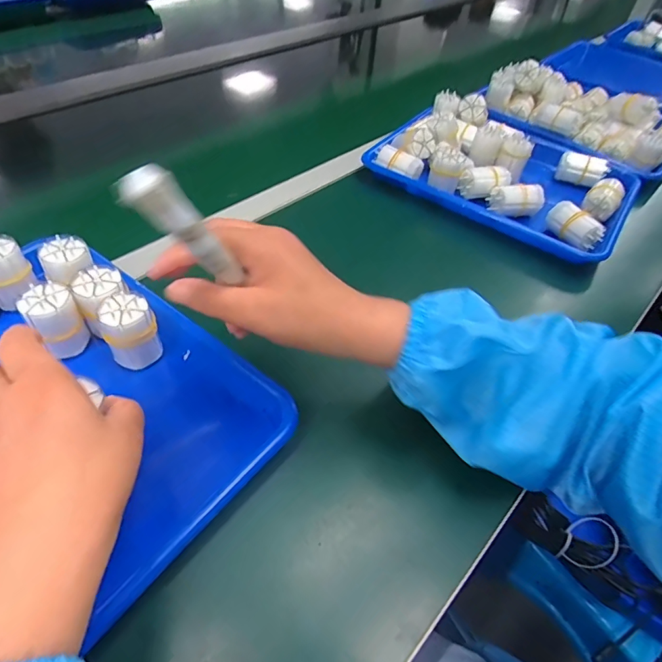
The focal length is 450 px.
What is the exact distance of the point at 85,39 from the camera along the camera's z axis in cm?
117.1

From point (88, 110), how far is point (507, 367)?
2323 millimetres

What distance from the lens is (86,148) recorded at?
6.729ft

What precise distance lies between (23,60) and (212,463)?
119.2 centimetres

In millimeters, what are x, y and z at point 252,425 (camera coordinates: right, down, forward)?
(-65, 77, 370)

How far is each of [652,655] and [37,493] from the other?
2.244 feet

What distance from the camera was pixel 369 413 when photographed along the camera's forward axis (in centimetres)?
37.9

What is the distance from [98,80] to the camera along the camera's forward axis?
1.426 metres

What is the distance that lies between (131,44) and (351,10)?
1193mm

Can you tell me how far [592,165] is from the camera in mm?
635

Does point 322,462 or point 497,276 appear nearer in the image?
point 322,462

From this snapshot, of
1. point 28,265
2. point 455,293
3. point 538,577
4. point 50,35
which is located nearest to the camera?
point 455,293

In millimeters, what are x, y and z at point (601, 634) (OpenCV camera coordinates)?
(342, 383, 567)

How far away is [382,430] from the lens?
14.89 inches

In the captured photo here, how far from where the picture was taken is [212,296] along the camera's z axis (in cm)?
28.0

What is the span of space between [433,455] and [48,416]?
27.2 cm

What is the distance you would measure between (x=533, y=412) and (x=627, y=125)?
0.685m

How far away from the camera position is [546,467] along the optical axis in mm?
301

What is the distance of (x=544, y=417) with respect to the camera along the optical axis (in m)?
0.298

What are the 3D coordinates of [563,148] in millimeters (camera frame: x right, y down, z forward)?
(357, -281, 690)

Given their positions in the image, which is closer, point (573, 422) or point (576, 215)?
point (573, 422)

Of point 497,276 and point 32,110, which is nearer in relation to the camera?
point 497,276

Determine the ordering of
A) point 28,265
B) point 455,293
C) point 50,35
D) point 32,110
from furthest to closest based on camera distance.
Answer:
point 32,110
point 50,35
point 28,265
point 455,293
